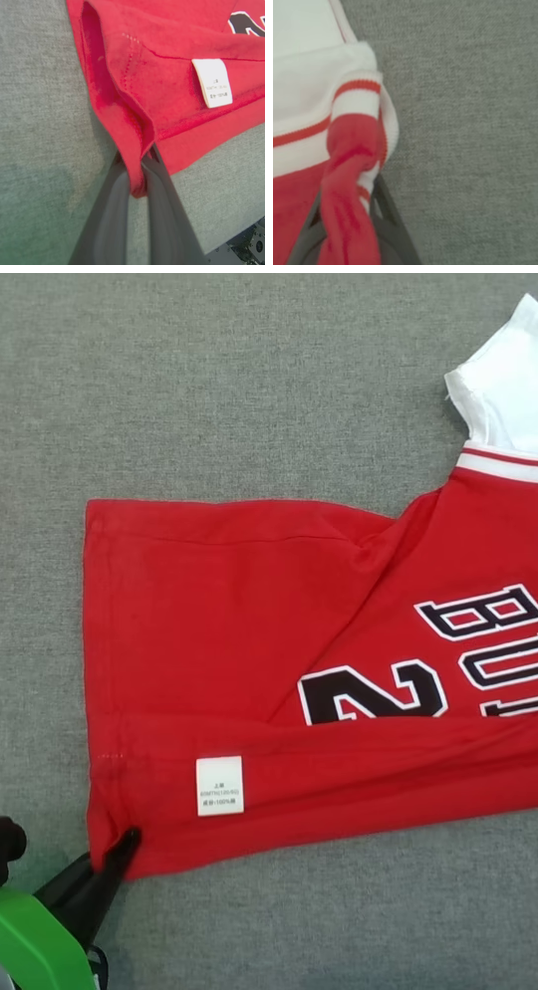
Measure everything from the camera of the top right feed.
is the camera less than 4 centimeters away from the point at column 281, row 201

no

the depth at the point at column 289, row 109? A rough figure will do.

Roughly 10 centimeters.

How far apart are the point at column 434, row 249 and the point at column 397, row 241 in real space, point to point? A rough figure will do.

Best guess: 5 centimeters.

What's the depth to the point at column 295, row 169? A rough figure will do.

It's 10 centimeters away.

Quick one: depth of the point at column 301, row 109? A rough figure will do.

About 10 centimeters from the camera.

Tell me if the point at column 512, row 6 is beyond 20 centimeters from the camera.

no

